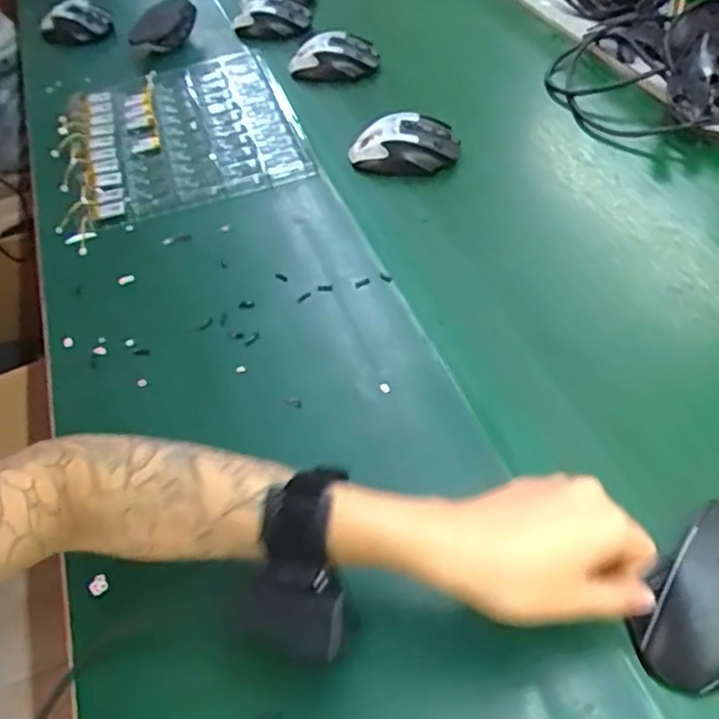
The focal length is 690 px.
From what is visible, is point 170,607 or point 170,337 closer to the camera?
point 170,607

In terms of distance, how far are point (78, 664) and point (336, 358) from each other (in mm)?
273

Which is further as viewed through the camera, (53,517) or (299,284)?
(299,284)

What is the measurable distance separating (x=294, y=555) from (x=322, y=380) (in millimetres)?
197

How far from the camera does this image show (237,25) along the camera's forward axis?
1.009 meters

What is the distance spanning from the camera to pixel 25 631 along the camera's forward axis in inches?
47.90

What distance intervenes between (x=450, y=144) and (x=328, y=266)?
212 millimetres

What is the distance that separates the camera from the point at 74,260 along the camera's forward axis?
0.661m

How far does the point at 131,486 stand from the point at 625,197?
54.9 centimetres

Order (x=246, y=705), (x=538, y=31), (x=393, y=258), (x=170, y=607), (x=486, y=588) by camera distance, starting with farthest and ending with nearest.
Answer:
(x=538, y=31) → (x=393, y=258) → (x=170, y=607) → (x=246, y=705) → (x=486, y=588)

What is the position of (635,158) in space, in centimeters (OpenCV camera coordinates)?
(30.3, -22.1, 73.8)

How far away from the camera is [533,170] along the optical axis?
70.9 centimetres

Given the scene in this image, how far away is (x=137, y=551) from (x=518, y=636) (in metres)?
0.224

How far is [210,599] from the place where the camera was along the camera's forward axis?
43.0cm

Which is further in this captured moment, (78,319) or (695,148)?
(695,148)

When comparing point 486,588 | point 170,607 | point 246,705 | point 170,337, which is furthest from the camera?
point 170,337

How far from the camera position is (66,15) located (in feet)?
3.239

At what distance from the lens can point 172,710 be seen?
1.287ft

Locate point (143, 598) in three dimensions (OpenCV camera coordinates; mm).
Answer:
(-136, 150, 439)

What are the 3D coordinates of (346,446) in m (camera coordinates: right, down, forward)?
(-0.010, 0.069, 0.546)

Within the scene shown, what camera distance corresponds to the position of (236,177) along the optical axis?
2.408 ft

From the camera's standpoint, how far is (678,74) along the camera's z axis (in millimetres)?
724

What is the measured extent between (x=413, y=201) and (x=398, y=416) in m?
0.265
